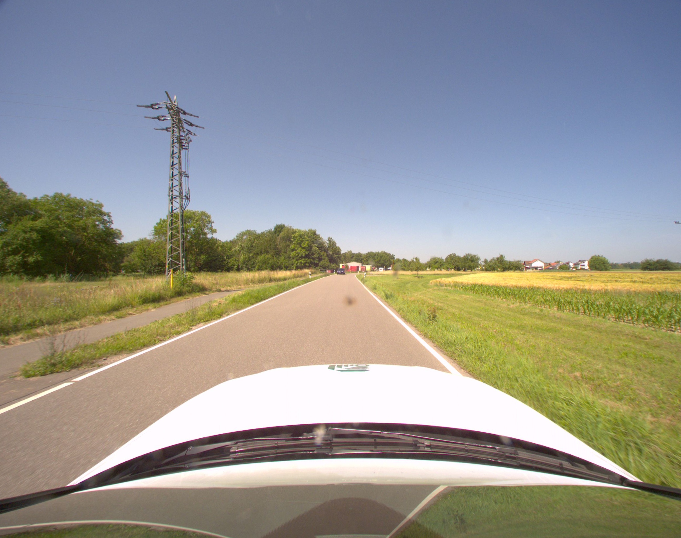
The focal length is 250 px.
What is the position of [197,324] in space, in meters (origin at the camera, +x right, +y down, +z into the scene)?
(-4.26, 1.63, 7.37)

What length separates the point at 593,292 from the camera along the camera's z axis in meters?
23.7

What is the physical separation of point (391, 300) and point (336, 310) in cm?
297

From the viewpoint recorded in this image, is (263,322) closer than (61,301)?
Yes

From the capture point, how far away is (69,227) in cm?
3917

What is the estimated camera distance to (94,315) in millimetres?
9607

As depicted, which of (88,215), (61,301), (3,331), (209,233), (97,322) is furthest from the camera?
(209,233)

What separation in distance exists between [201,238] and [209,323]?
2657 inches

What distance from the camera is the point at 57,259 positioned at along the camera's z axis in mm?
36193

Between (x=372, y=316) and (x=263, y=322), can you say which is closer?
(x=263, y=322)

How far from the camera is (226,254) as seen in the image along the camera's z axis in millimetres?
69784

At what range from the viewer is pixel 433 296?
2011 cm

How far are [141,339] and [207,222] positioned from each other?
71980mm

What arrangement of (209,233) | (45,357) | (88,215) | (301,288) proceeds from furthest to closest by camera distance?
(209,233), (88,215), (301,288), (45,357)

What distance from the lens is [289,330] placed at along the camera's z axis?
250 inches

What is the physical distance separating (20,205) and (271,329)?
44.5 m

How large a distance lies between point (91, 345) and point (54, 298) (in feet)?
22.6

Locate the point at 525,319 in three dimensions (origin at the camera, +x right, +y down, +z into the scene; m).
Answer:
(7.79, 2.24, 11.03)

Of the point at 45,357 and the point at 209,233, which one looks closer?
the point at 45,357

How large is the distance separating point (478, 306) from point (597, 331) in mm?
6064

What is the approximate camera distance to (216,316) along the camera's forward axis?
8.45 m

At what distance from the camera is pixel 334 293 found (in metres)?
15.8

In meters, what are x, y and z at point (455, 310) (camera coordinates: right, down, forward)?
(6.02, 2.33, 13.96)
